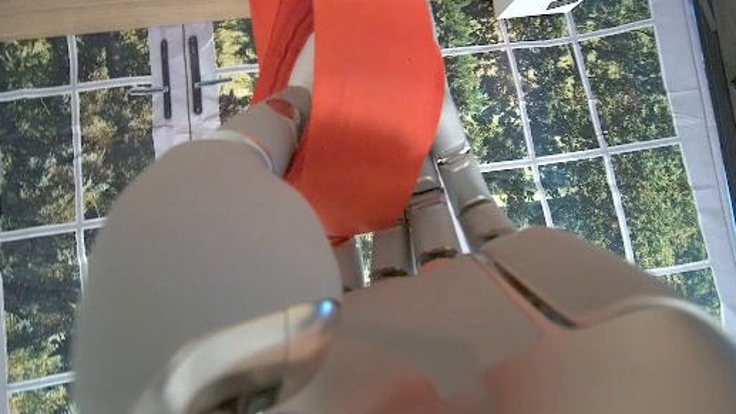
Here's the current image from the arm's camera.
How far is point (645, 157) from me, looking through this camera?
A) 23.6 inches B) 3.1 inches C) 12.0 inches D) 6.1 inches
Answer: A
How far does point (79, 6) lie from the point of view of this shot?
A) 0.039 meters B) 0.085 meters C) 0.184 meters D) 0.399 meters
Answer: D
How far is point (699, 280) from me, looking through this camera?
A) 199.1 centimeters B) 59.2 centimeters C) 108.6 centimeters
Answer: B
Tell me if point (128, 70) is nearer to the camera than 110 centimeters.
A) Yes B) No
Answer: A
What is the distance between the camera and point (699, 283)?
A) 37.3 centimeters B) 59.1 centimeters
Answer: B
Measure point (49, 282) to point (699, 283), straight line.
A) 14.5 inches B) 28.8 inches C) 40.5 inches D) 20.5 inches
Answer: C
